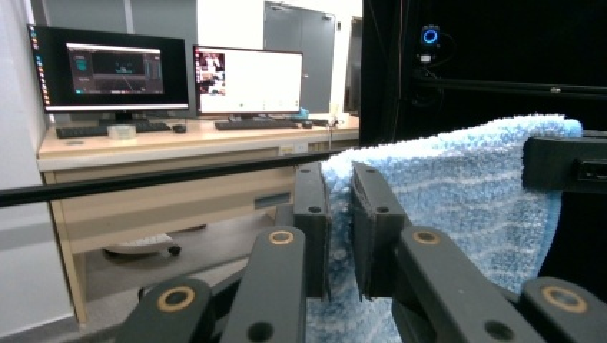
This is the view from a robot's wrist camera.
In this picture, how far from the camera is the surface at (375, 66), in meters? 1.401
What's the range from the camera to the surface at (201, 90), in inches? 62.3
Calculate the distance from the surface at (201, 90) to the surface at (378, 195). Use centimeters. 164.9
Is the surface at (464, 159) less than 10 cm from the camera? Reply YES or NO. NO.
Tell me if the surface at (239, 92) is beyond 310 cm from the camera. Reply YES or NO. NO.
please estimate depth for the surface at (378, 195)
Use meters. 0.085
